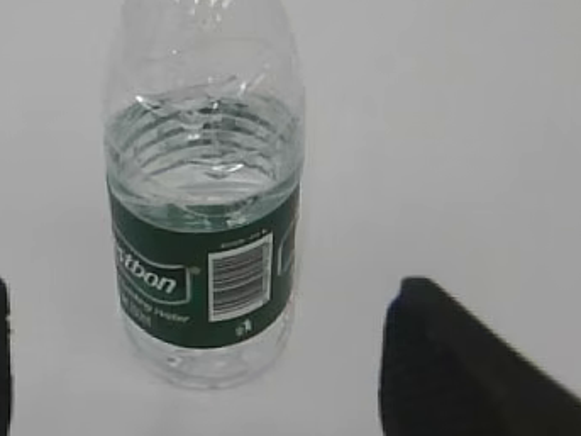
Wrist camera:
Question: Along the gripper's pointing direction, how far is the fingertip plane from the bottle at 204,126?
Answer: 11.1 centimetres

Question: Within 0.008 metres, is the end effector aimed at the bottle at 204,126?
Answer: No

